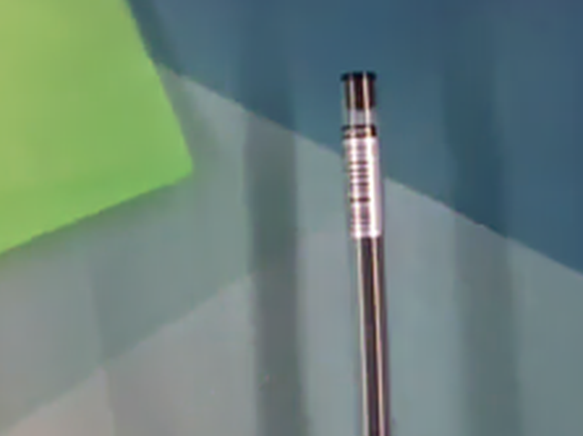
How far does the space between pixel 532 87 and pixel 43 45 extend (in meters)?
0.12

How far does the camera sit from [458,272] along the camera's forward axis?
0.29 metres

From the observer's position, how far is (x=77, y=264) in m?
0.30

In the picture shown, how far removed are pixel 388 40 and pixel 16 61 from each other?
9.1 centimetres

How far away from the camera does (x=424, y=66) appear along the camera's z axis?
29.2 cm

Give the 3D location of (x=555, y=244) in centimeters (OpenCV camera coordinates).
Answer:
(6.6, 0.6, 29.0)

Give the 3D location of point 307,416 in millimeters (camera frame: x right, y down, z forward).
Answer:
(4, 50, 295)

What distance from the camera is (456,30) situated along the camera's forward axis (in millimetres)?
291

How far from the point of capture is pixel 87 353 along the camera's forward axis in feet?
0.98

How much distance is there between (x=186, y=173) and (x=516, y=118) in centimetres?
8.3

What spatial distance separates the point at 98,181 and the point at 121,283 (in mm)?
26

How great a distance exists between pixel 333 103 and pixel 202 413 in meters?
0.08

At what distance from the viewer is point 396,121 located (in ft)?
0.96

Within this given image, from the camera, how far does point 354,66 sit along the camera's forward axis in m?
0.29

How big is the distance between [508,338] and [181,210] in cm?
8.8

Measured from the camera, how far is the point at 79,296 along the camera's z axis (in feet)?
0.98

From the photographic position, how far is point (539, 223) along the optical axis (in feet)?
0.95

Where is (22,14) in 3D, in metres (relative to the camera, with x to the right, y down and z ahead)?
(-0.065, -0.049, 0.300)
